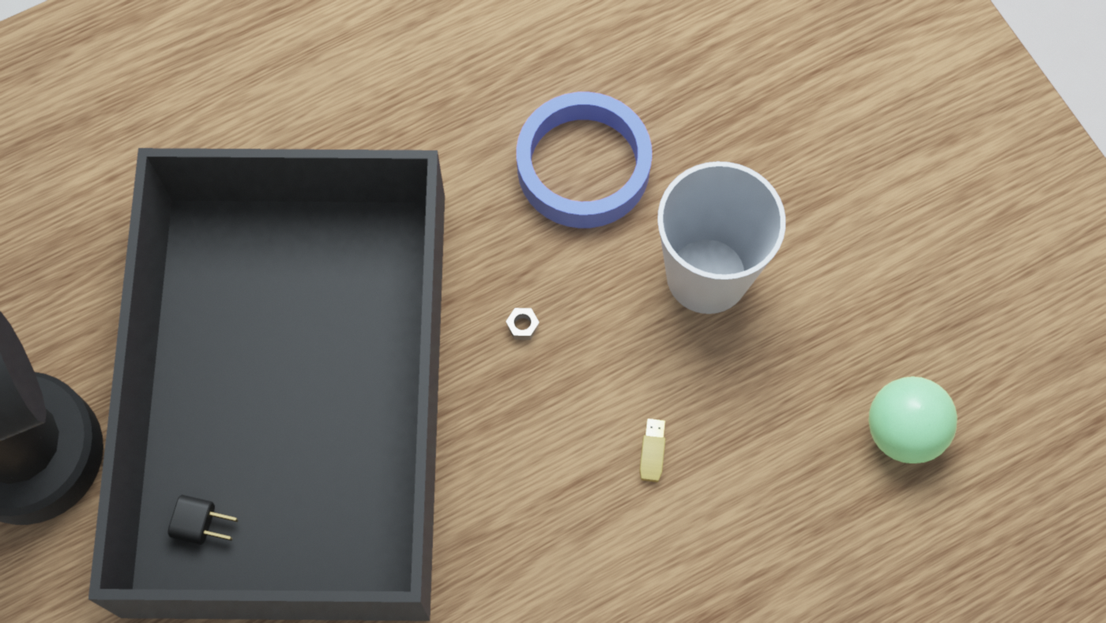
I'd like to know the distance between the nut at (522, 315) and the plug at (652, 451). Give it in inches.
5
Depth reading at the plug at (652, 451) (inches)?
40
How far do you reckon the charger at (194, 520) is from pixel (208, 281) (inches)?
7
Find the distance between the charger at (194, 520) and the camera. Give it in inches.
39
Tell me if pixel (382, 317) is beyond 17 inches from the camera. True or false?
true
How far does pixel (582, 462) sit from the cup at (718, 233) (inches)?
7
